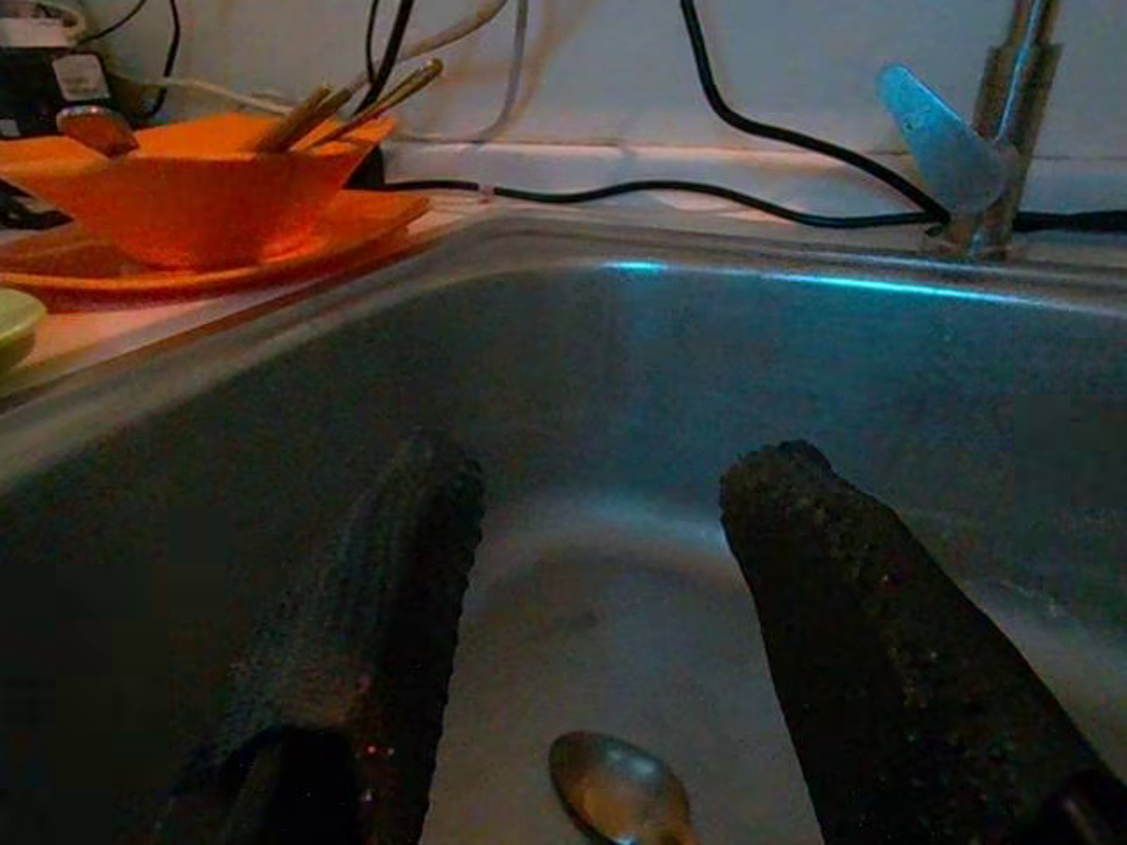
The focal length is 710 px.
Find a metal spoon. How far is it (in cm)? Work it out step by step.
Pixel: (617, 787)
Opposite edges: (553, 787), (684, 787)
Span in pixels = 684 − 553 = 131 px
Actual span ≈ 5.4 cm
Depth = focal length × actual span / span in pixels = 710 × 5.4 / 131 = 29.3 cm
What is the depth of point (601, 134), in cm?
44.0
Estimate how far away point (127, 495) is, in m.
0.224
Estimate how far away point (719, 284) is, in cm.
34.3
